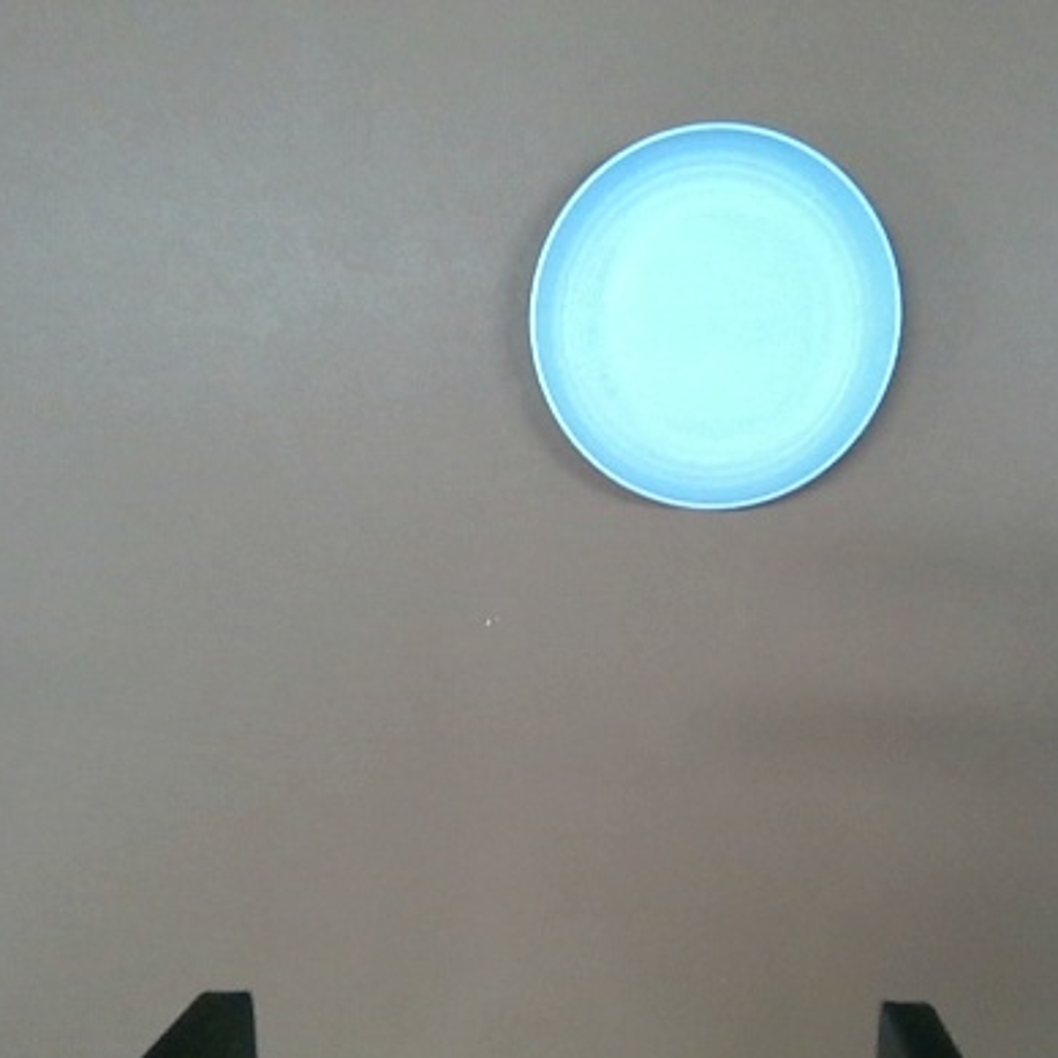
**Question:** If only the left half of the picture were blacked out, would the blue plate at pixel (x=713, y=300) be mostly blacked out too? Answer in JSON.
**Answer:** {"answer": "no"}

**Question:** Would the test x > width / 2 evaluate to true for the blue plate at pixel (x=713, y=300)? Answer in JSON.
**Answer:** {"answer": "yes"}

